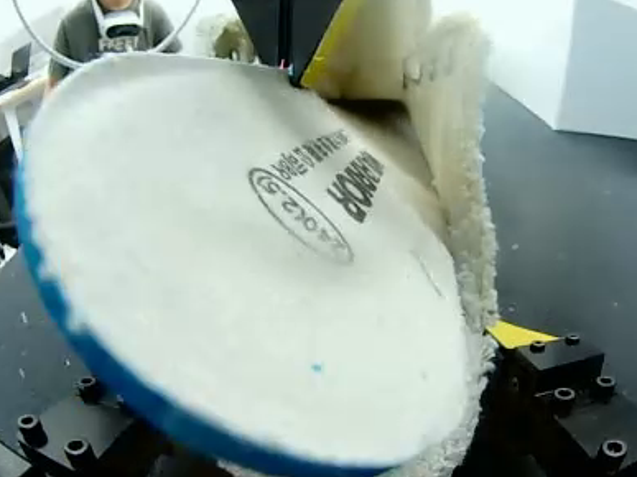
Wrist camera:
Camera distance of pixel x=524, y=181?
approximately 19.6 centimetres

Camera-to-pixel x=576, y=300 range?
approximately 12.1 centimetres

Which is the more distant of pixel x=539, y=410 and pixel x=532, y=263?
pixel x=532, y=263

